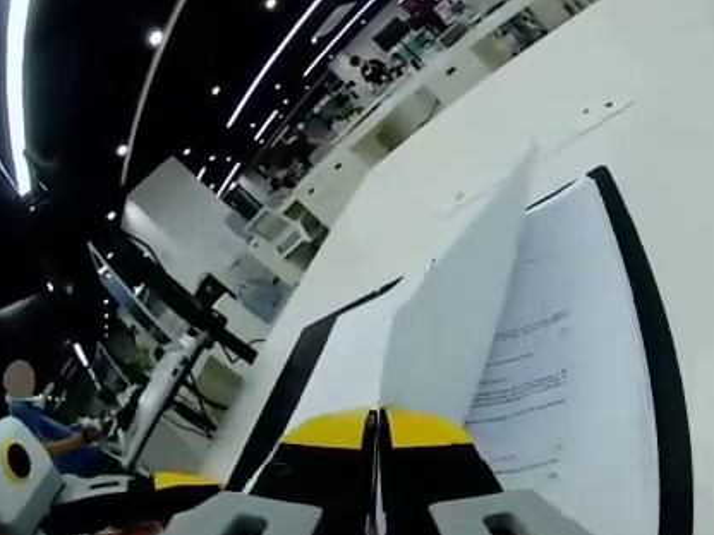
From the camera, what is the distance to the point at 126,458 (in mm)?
460

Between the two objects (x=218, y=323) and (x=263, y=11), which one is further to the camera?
(x=263, y=11)

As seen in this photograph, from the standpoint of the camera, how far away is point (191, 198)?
456.2 cm

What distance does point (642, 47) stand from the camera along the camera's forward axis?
0.300 metres

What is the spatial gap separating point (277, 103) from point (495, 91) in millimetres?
5353

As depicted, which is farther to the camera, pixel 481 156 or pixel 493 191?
pixel 481 156

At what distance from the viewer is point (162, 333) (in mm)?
541

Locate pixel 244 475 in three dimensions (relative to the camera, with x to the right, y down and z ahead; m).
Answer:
(-0.141, 0.260, 0.384)

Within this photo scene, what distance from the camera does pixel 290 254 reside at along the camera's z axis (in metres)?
3.544

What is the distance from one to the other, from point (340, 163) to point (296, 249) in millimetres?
1127

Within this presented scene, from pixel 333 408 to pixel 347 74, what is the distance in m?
5.996

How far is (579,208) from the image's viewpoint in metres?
0.242

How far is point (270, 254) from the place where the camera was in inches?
141.38

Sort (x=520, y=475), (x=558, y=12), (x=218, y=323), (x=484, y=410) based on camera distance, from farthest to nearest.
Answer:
(x=558, y=12)
(x=218, y=323)
(x=484, y=410)
(x=520, y=475)

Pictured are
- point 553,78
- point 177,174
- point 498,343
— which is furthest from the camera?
point 177,174

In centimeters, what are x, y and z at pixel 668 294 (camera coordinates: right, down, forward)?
(17.1, 1.7, 14.5)

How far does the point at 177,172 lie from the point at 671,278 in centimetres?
544.9

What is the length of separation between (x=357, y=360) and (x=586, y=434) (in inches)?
10.37

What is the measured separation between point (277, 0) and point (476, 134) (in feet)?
15.252

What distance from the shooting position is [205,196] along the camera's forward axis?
469.7cm

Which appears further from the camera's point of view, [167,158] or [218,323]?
[167,158]

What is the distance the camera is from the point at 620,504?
93 millimetres

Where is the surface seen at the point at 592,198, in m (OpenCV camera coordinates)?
(0.182, -0.052, 0.235)
